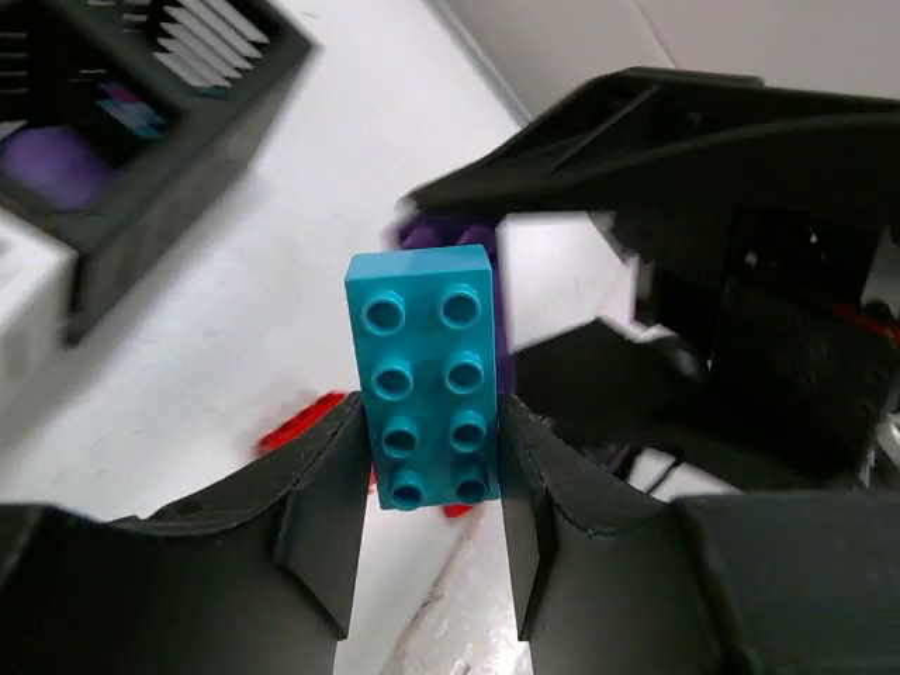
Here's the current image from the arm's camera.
Sanity check: how long is the teal lego at (425, 371) really? Answer in a sentence. Answer: I'd say 2.6in.
is the teal lego at (425, 371) thinner than 0.6in across
Answer yes or no. Answer: no
Depth to the black container at (156, 156), please. Tell me briefly. Answer: 9.5in or so.
